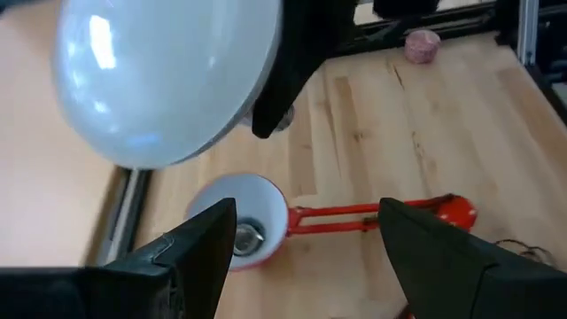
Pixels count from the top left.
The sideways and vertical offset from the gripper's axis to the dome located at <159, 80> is 5.5 cm left and 4.8 cm up.
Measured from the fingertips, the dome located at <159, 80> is 7.4 cm away.
